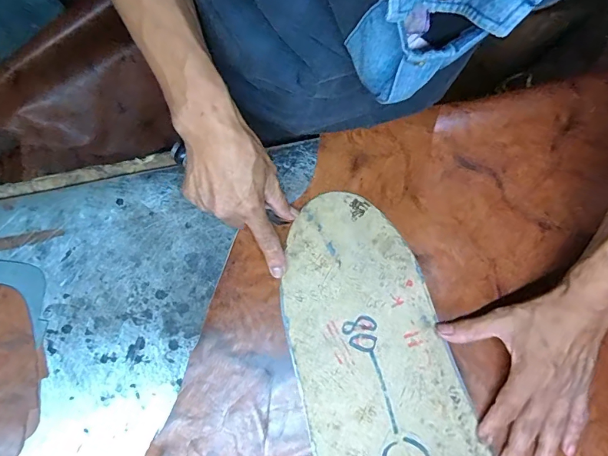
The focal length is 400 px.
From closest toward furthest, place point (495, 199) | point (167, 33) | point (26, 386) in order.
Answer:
1. point (167, 33)
2. point (26, 386)
3. point (495, 199)

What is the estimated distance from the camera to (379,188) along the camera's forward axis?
45.4 centimetres

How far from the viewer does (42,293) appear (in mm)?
384

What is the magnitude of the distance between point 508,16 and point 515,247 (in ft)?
0.939

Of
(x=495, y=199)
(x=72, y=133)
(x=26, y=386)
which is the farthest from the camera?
(x=72, y=133)

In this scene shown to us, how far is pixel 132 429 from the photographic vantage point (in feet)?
1.226

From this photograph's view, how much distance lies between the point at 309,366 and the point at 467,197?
0.247 metres

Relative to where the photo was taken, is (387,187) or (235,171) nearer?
(235,171)

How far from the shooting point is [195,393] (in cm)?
38.7

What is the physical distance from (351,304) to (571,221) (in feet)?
0.809

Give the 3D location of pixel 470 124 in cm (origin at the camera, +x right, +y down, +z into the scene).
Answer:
(18.7, -11.9, 47.7)

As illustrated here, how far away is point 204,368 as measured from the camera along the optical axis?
39.4 centimetres

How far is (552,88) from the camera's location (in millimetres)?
492

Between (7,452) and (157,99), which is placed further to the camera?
(157,99)

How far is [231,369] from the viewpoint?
1.301 feet

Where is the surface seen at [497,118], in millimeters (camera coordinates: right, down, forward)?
(217, -125, 480)

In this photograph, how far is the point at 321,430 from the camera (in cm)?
38.8

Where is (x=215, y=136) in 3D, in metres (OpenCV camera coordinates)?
(-0.078, -0.079, 0.345)

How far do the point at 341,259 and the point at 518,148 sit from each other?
0.237 metres

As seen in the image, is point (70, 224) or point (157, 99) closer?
point (70, 224)

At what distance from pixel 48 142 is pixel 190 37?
4.022 ft

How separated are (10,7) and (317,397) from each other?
4.559 feet

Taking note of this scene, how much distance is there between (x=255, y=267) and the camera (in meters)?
0.420
